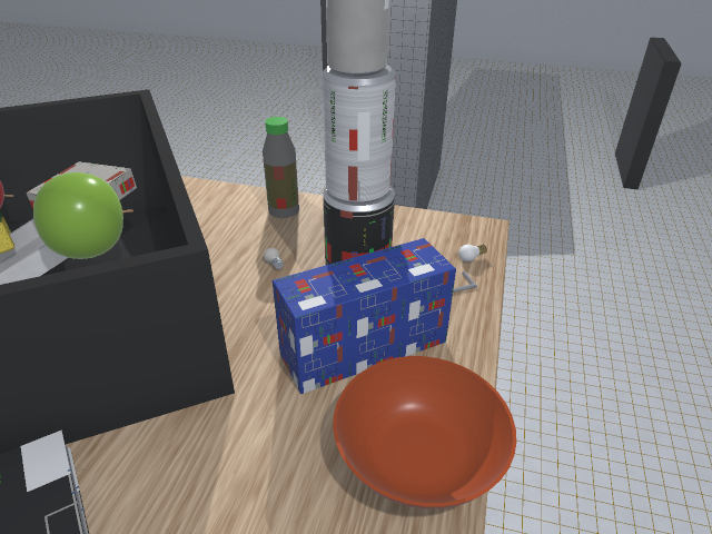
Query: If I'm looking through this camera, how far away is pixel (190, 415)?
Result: It's 52.3 centimetres away.
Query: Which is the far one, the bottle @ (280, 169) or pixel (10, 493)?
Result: The bottle @ (280, 169) is further.
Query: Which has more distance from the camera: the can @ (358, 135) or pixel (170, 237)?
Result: Pixel (170, 237) is the farther one.
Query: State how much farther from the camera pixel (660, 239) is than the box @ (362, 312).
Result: Something like 151.0 centimetres.
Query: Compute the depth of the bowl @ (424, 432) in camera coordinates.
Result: Depth: 50.5 centimetres.
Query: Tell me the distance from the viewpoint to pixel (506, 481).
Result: It's 124.8 centimetres away.
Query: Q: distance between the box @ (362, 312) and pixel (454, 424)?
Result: 13.2 centimetres
